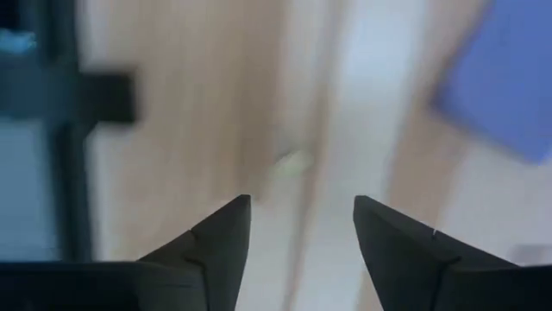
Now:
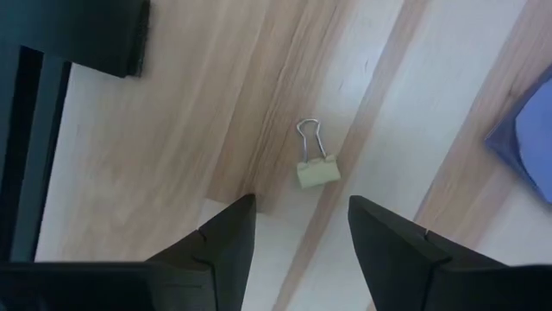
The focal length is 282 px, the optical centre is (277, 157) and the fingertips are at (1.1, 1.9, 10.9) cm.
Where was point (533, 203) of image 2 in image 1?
[489, 152]
